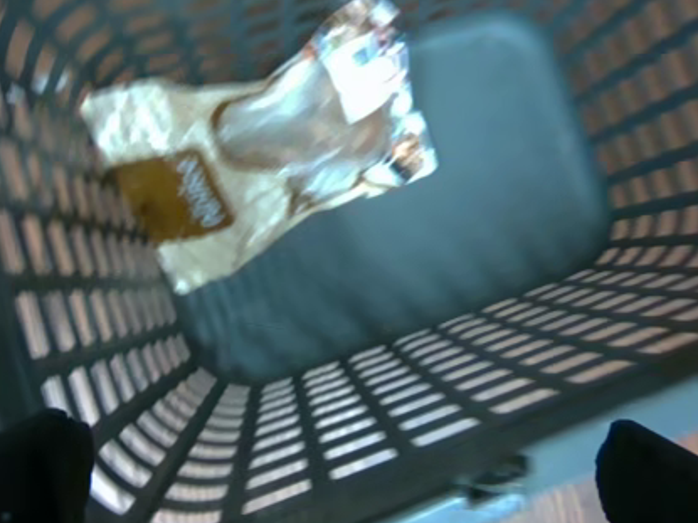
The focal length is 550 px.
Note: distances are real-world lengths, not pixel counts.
Q: How distant is the spot at column 51, row 96 from the spot at column 288, row 295? Tell me briefly.
A: They're about 21.3 cm apart.
Q: So how far away from us is the spot at column 51, row 96 in this picture? Tell me briefly.
A: About 29.3 cm from the camera.
Q: What depth would a depth sensor at the camera report for the spot at column 288, row 295? Tell me briefly.
A: Roughly 42.9 cm.
Q: Tell me the distance between the spot at column 190, row 483 and the spot at column 105, row 427. Tell me briefly.
A: roughly 4.6 cm
Q: What is the depth value of the spot at column 248, row 71? Tell me briefly.
A: I'd estimate 41.5 cm.
